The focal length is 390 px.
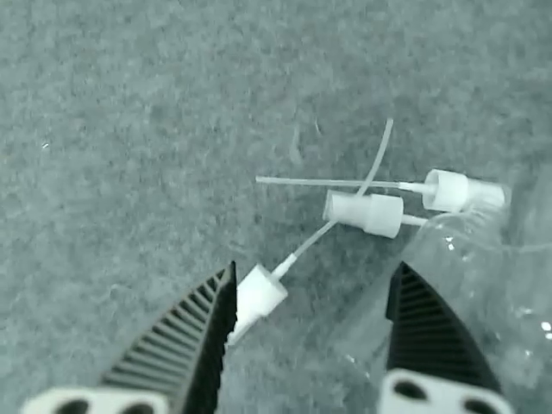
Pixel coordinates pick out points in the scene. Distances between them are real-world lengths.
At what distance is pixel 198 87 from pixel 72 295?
0.396 feet

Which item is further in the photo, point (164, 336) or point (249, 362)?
point (249, 362)

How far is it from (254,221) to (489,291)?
11.8 cm

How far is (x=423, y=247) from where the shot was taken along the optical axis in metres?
0.19

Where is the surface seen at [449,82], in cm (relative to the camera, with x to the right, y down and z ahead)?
(9.0, -6.0, 19.5)

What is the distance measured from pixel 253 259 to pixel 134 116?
0.09m

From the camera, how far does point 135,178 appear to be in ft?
0.65

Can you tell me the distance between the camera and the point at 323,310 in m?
0.19

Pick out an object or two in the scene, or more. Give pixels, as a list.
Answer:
- clear bottle (483, 284)

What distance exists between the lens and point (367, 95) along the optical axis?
197 millimetres

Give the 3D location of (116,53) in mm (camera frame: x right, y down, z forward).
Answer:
(-77, -77, 201)

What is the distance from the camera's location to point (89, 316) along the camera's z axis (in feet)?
0.63

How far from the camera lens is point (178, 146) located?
0.20 meters

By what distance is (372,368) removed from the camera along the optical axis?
0.615 ft

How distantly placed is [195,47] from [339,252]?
4.96 inches

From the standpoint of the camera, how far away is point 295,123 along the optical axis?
19.7 cm

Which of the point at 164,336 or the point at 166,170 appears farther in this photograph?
the point at 166,170
